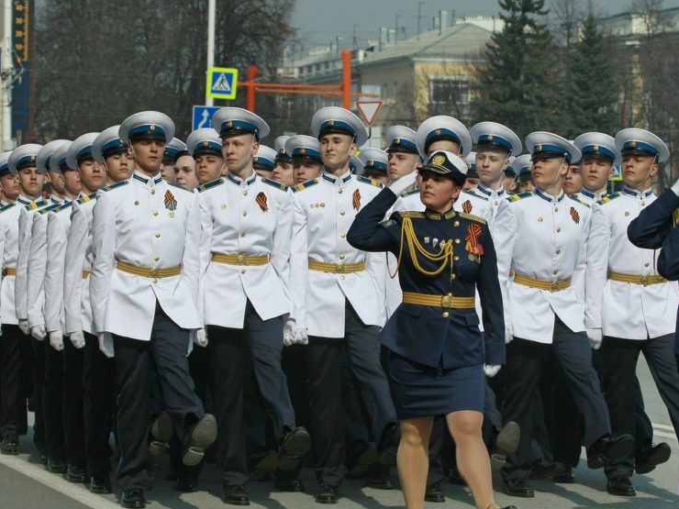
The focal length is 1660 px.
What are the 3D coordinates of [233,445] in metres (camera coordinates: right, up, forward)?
(-0.62, -1.12, 9.74)

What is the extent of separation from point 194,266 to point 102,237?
595 millimetres

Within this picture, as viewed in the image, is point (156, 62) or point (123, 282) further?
point (156, 62)

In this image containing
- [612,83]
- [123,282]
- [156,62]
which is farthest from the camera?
[612,83]

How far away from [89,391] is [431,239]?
2661 mm

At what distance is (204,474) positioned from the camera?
11.0 metres

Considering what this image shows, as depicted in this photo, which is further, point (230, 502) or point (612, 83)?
point (612, 83)

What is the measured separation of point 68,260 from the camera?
32.6 ft

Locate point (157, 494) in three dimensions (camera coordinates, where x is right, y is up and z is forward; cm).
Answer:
(-110, -145, 1000)

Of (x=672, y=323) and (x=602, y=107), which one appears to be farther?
(x=602, y=107)

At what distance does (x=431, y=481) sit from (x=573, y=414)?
1213 millimetres

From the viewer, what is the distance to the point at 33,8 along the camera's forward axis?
216 feet

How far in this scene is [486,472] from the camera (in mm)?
8040

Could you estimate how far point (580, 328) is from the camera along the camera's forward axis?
10239 millimetres

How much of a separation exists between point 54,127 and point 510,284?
58019 mm

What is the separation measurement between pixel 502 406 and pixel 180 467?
2.06m

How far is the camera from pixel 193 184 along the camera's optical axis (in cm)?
1228

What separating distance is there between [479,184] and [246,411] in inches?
82.5

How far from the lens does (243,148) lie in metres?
10.1

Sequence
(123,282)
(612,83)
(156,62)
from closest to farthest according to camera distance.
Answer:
1. (123,282)
2. (156,62)
3. (612,83)

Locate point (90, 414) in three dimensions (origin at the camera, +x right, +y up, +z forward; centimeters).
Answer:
(-150, -96, 995)

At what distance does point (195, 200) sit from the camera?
9.85 m

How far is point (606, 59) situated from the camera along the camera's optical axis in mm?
79687
